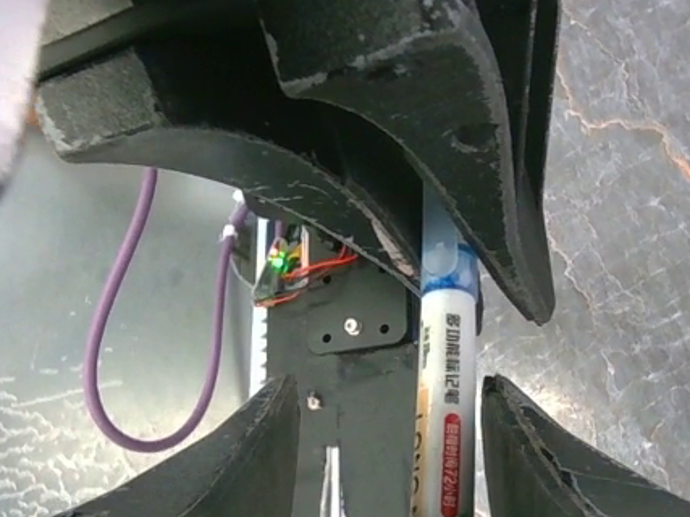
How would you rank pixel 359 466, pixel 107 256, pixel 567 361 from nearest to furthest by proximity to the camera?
pixel 567 361 < pixel 359 466 < pixel 107 256

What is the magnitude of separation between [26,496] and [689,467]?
17.92 inches

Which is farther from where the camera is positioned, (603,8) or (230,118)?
(603,8)

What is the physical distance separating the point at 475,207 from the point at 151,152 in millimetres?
59

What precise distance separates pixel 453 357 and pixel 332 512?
30.2 centimetres

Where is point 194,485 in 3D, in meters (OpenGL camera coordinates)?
(-0.018, -0.028, -0.086)

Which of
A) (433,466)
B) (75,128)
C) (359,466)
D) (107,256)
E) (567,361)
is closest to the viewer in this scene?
(75,128)

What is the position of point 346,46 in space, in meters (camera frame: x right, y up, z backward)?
(0.000, 0.023, -0.079)

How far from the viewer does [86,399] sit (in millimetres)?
529

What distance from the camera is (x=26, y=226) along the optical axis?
63.7 centimetres

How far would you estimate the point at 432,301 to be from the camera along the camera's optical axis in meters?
0.141

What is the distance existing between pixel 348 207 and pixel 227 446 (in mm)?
56

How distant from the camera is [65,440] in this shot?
52.4 cm

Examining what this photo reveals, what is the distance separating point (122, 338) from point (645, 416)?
374 mm

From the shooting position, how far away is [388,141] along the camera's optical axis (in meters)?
0.141

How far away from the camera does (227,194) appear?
0.536 metres

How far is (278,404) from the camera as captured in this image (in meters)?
0.123

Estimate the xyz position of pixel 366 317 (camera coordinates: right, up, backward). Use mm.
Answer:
(14, -37, -436)

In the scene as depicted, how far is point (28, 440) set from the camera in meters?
0.542

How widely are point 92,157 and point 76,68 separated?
0.042ft

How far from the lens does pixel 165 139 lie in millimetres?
98

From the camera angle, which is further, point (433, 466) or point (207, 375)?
point (207, 375)

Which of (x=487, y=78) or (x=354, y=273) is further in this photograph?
(x=354, y=273)
